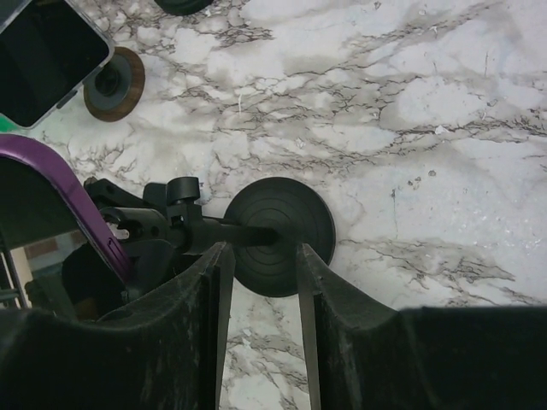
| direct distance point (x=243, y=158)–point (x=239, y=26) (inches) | 5.8 |
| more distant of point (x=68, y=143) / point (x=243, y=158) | point (x=68, y=143) |
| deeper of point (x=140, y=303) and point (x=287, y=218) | point (x=287, y=218) |
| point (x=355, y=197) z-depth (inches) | 11.9 |
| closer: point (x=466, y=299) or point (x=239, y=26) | point (x=466, y=299) |
